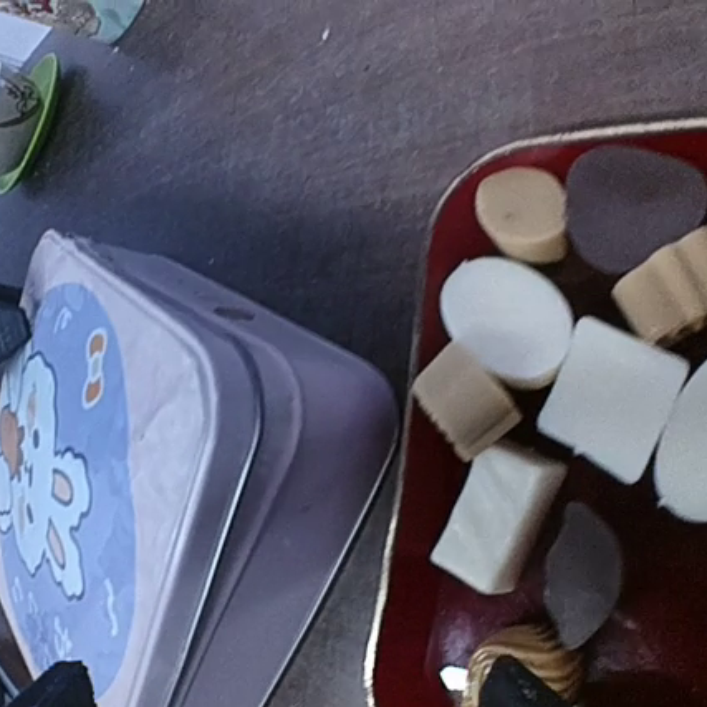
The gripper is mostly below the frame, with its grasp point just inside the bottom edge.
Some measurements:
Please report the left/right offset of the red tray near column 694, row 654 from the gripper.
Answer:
Right: 9.4 cm
